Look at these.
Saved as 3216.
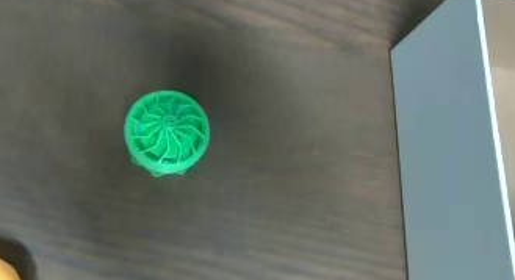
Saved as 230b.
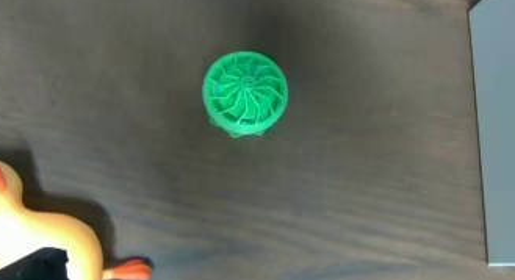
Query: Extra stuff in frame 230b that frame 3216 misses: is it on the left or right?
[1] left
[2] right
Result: [1]
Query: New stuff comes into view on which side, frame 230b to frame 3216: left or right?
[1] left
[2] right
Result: [2]
